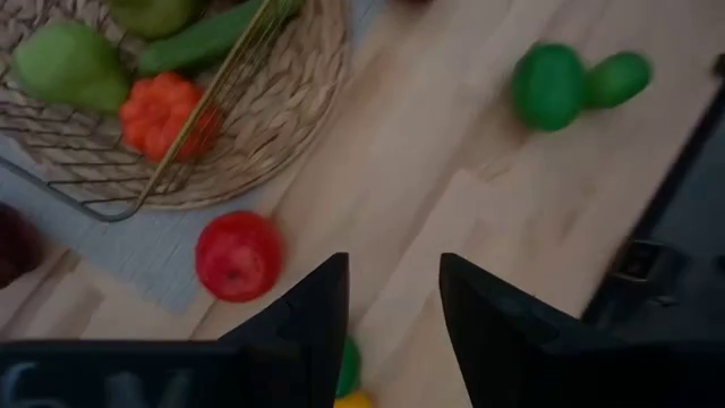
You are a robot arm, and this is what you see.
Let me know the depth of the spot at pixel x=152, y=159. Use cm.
31.7
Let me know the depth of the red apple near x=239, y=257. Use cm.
30.7
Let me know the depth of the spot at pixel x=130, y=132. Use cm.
30.9
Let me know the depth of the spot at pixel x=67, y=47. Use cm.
29.7
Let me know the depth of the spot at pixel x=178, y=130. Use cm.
30.9
